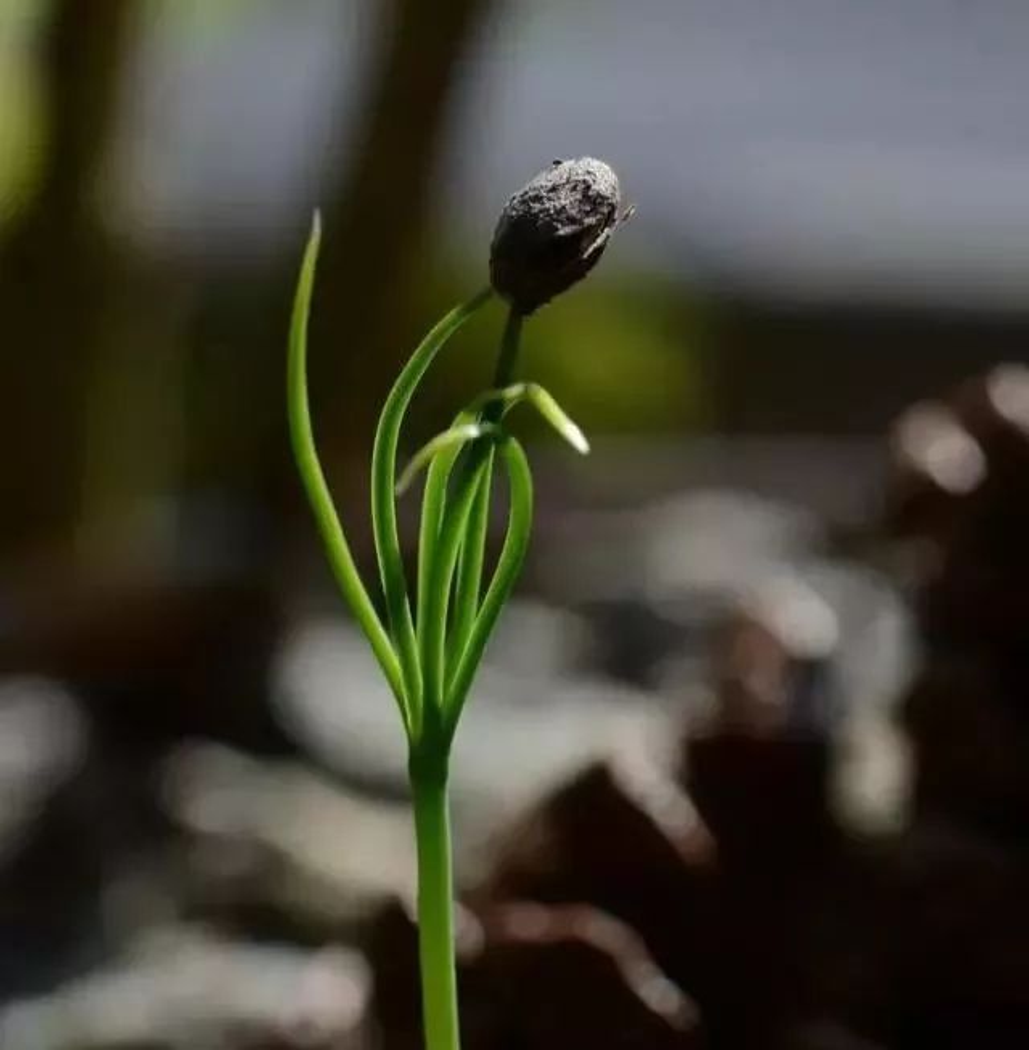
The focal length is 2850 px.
(1) How much does the thin green needle leaf at pixel (320, 488) measure along its longest side (cm)? Reply in plain English.
Solution: It's 2.3 cm long.
